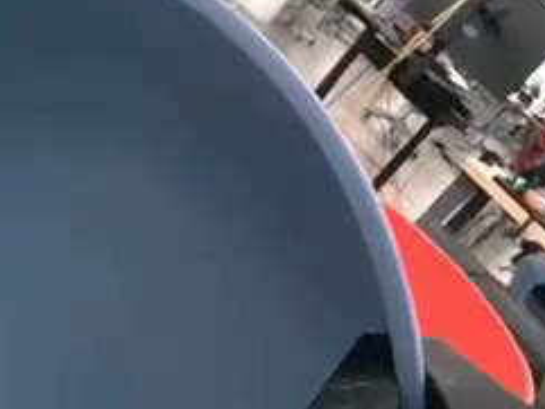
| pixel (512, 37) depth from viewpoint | 2.482 metres |
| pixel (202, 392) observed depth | 0.144 metres |
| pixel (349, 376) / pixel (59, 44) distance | 0.080 metres |
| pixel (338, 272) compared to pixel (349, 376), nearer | pixel (349, 376) |
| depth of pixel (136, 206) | 0.145 metres |
